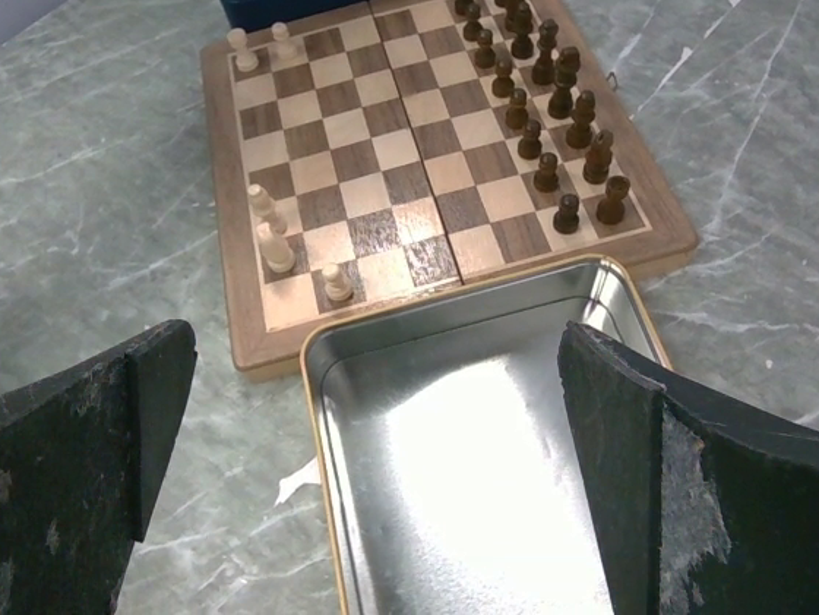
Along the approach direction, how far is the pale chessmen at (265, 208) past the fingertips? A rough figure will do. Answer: 197 mm
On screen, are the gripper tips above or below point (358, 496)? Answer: Above
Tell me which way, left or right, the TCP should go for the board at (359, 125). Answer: Left
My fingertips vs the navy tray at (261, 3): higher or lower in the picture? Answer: Lower
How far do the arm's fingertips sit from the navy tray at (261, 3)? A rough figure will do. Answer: 430 mm
